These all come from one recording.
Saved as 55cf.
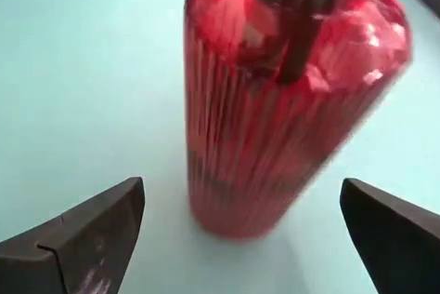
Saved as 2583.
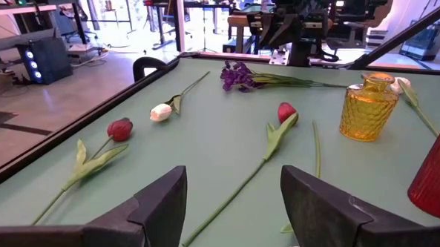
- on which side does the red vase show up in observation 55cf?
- right
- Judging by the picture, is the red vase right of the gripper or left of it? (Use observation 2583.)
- right
